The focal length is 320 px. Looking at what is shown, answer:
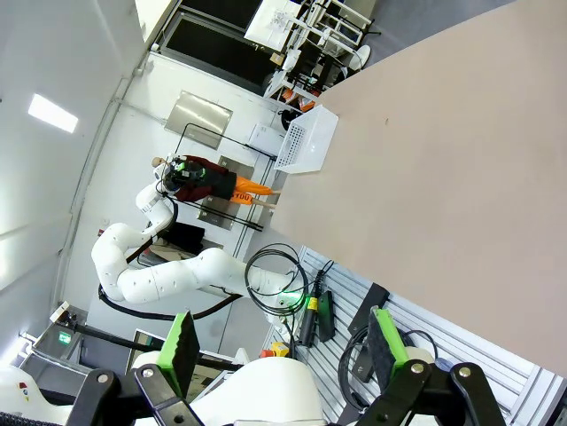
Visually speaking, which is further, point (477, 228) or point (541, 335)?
point (477, 228)

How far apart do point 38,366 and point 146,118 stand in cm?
347.7

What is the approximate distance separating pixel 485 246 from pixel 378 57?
9.739 ft

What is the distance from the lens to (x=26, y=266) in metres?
2.541

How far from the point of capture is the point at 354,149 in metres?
0.828

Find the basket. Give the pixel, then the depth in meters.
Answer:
[310, 142], 0.959 meters

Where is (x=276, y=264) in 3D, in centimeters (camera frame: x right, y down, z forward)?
(-7.7, 41.1, 331.6)

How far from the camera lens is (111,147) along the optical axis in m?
3.896

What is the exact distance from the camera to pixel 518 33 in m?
0.380

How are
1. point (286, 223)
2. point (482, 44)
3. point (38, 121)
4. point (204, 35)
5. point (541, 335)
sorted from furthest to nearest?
point (204, 35) → point (38, 121) → point (286, 223) → point (482, 44) → point (541, 335)

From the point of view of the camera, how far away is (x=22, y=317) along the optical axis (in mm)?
2657

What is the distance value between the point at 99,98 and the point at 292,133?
3067mm

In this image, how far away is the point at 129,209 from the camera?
4062 mm

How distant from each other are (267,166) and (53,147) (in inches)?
112.35

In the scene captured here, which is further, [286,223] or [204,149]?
[204,149]

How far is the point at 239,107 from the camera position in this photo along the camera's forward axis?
4331 millimetres

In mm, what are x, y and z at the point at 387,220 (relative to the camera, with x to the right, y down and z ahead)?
(201, -7, 605)

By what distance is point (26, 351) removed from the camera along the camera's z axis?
2601mm
